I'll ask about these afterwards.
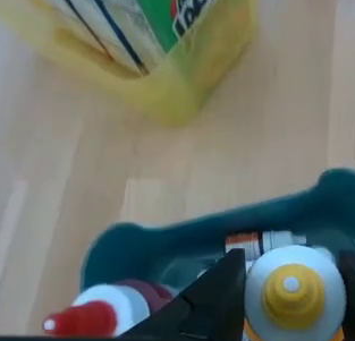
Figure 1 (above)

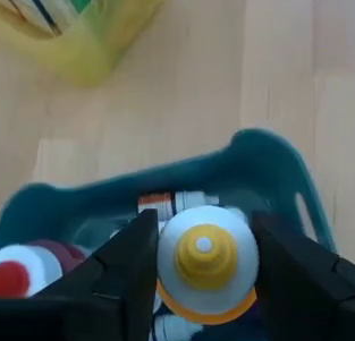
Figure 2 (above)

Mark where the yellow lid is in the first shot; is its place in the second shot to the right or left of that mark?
left
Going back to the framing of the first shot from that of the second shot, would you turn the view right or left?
left
